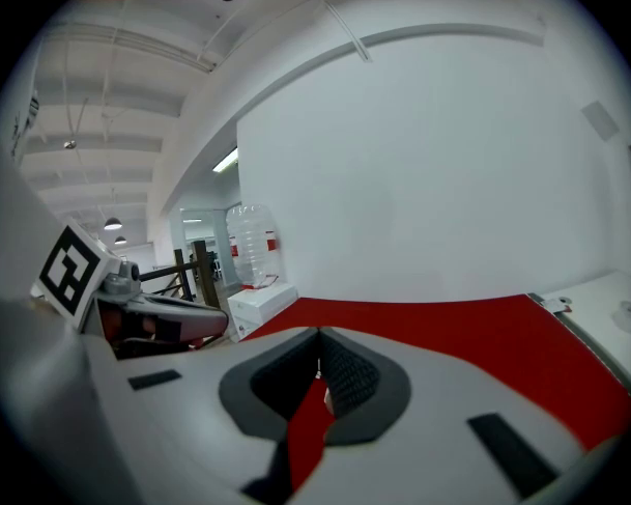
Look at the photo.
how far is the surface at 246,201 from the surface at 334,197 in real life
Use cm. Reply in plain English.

Looks like 66.8 cm.

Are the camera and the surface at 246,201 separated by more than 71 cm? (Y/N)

Y

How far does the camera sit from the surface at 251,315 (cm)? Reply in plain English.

I'd say 72.0 cm.

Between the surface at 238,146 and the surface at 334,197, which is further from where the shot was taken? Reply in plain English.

The surface at 238,146 lies farther out.

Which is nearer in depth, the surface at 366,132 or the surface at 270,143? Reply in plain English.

It's the surface at 366,132.

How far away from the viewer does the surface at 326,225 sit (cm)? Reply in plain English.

The depth is 76.8 cm.

